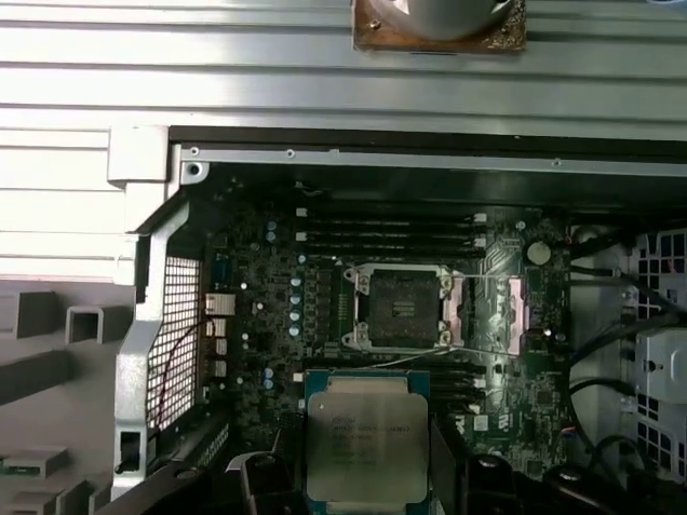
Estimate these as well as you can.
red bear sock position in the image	Not in the image.
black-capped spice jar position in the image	Can't see any black-capped spice jar.
